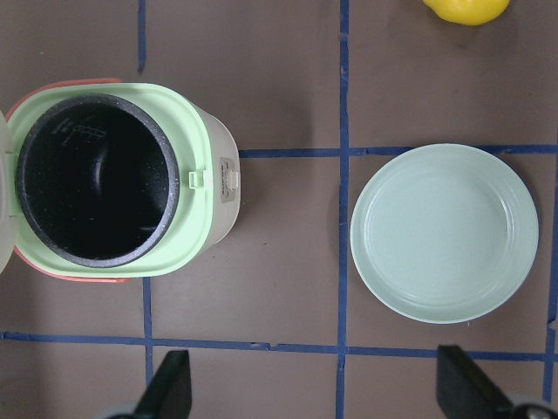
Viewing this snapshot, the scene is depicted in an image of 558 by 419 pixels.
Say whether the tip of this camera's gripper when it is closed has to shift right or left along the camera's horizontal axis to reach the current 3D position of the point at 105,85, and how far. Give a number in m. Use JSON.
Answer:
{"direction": "left", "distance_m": 0.158}

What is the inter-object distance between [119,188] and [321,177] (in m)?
0.229

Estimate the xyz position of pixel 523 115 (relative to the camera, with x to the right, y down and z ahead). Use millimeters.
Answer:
(271, -105, 451)

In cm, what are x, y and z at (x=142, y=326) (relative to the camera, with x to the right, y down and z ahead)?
(-17.9, 15.1, 52.6)

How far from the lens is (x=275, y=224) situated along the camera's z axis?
495mm

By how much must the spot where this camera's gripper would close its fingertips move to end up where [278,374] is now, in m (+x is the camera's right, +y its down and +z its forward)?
(-0.015, 0.150, 0.350)

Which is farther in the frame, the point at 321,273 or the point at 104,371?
the point at 104,371

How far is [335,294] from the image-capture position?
49.3cm

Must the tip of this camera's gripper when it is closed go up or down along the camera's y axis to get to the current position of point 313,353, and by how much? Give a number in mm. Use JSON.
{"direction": "down", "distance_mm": 120}

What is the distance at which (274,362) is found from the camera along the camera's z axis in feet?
1.670

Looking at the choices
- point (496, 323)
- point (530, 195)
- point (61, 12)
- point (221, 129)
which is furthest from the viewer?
point (61, 12)

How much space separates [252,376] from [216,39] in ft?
1.369

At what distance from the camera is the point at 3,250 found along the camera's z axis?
1.100 feet

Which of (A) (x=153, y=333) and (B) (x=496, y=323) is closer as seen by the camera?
(B) (x=496, y=323)

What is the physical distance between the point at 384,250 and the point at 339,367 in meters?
0.157

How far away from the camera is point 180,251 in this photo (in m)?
0.342

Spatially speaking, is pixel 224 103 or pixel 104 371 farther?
pixel 104 371

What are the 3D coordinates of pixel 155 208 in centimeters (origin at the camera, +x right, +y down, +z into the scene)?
(-14.0, -0.2, 45.3)

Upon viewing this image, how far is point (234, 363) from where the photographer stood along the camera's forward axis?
1.690ft

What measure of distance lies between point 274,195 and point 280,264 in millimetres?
85

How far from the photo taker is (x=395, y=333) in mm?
488

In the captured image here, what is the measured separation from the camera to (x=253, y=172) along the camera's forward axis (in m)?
0.493

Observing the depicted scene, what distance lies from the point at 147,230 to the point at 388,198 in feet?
0.881

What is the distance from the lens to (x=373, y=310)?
1.604 feet

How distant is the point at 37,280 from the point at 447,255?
524 millimetres

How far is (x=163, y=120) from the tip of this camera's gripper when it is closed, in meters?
0.238

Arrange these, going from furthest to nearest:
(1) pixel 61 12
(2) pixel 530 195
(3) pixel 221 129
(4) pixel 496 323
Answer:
(1) pixel 61 12 → (4) pixel 496 323 → (2) pixel 530 195 → (3) pixel 221 129
